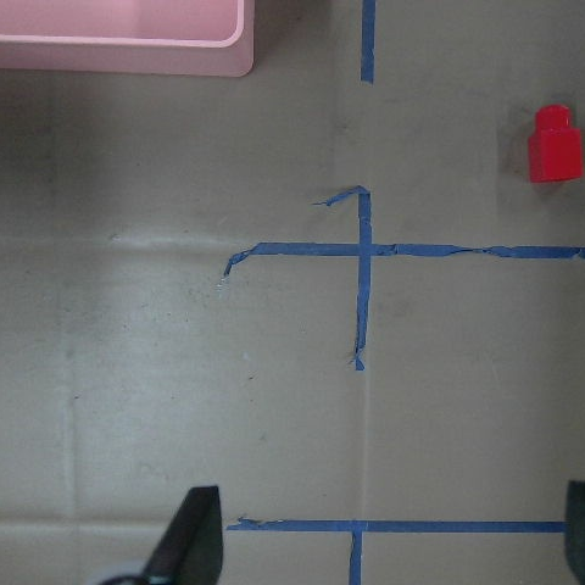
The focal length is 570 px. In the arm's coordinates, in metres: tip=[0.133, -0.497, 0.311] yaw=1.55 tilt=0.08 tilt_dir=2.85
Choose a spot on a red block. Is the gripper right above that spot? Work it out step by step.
Red block: pixel (555, 144)
Where the gripper would land: (356, 348)
Offset right in the picture ≈ 0.155 m
Offset up in the picture ≈ 0.160 m
Picture right, in the arm's axes = (cos(yaw), sin(yaw)) = (cos(1.55), sin(1.55)) = (0.021, 1.000)
Picture up, in the arm's axes = (-sin(yaw), cos(yaw)) = (-1.000, 0.021)
Move = offset right × picture right + offset up × picture up = 0.155 × (0.021, 1.000) + 0.160 × (-1.000, 0.021) = (-0.157, 0.158) m
Target = tip + move = (0.133, -0.497) + (-0.157, 0.158) = (-0.024, -0.339) m
Length of the move = √((-0.157)² + 0.158²) = 0.223 m
Lined up (within 0.02 m)? 0.223 ≥ 0.02, so no
